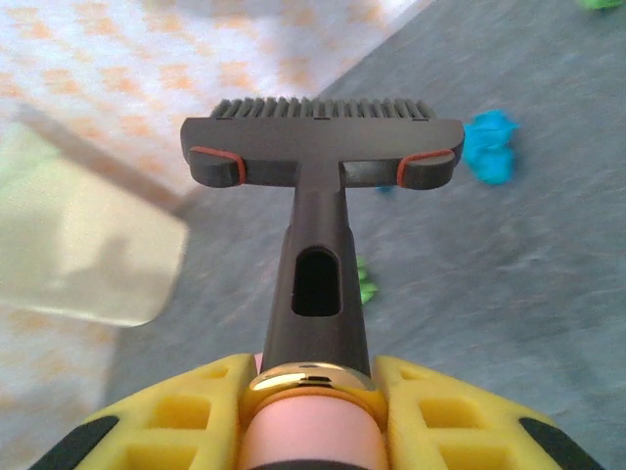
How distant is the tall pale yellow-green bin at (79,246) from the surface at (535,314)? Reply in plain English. It's about 58.9 cm.
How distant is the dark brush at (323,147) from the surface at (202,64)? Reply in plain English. It's about 49.4 cm.
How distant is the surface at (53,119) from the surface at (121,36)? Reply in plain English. It's about 23.7 cm.
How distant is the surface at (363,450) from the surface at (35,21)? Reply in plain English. It's about 70.3 cm.
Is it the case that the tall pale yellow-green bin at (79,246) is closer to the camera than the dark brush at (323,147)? No
